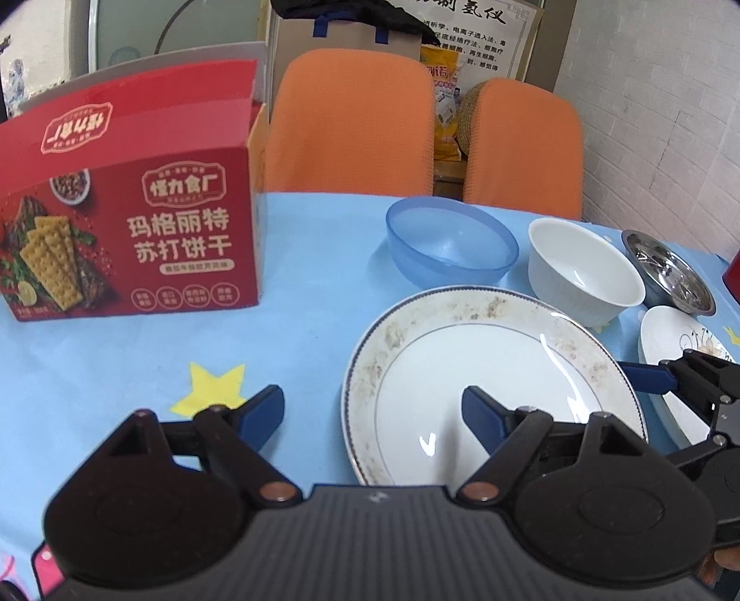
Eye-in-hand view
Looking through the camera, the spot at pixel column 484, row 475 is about 6.7 cm away.
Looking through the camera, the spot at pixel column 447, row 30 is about 88.1 cm away.
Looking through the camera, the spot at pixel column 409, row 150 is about 68.0 cm away.
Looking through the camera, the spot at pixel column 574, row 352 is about 20.2 cm away.
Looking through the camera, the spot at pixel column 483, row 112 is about 70.1 cm away.
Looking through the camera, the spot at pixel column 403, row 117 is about 64.9 cm away.
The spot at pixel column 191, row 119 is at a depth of 13.6 cm.
